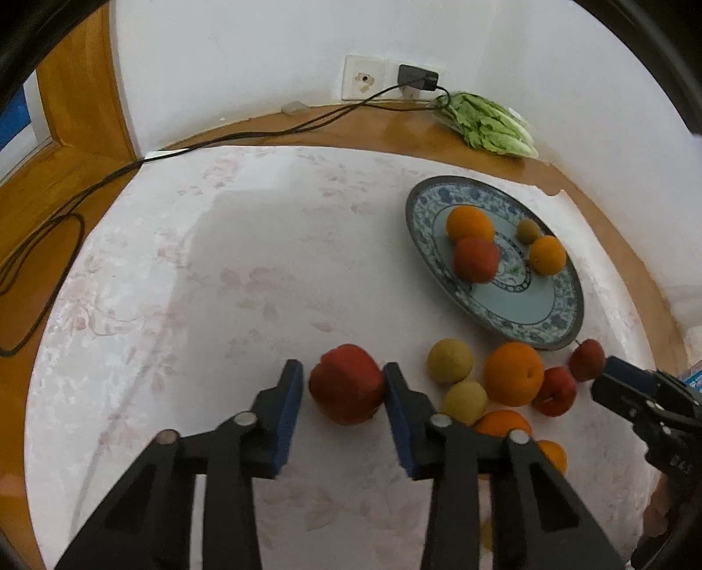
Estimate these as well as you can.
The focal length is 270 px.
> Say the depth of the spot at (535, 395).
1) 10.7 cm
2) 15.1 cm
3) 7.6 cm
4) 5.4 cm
1
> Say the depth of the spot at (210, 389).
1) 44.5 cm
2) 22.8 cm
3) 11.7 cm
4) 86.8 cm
3
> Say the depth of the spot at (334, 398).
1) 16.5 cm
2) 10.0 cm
2
